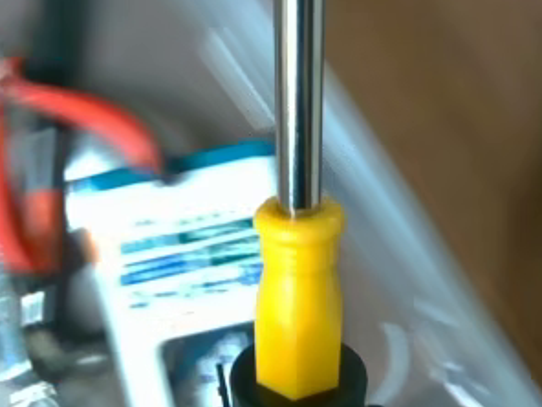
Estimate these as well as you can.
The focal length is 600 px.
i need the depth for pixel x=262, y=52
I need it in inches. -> 10in
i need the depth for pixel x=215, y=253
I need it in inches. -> 9in
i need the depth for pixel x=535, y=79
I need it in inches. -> 10in
